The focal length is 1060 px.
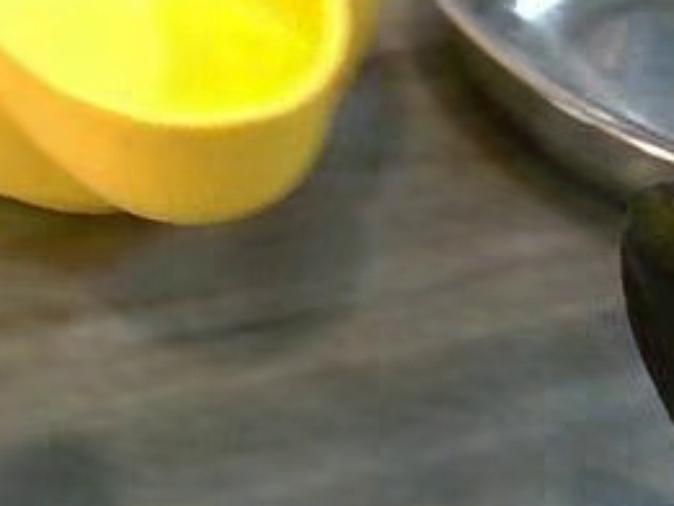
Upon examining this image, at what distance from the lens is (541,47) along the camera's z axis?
0.23 metres

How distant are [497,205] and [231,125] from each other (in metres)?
0.08

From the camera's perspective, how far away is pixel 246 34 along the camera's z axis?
0.22m

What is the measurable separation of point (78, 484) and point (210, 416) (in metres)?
0.02

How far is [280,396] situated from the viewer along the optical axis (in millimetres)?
164

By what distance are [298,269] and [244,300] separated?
12mm

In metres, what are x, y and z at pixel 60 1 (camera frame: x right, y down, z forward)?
(-0.059, -0.053, 0.215)

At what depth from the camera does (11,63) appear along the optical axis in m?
0.13

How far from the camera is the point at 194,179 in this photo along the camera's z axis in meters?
0.14

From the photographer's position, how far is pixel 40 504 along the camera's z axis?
0.475 ft

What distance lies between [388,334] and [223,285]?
28 millimetres

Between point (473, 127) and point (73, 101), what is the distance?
106 millimetres

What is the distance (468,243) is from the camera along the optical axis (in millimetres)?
194

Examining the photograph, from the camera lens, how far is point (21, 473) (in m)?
0.15

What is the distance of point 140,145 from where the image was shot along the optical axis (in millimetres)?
132

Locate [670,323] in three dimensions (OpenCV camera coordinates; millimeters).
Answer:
(30, 6, 99)

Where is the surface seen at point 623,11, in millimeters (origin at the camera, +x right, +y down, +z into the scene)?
(65, -56, 244)

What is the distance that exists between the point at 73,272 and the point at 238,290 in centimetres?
2.8
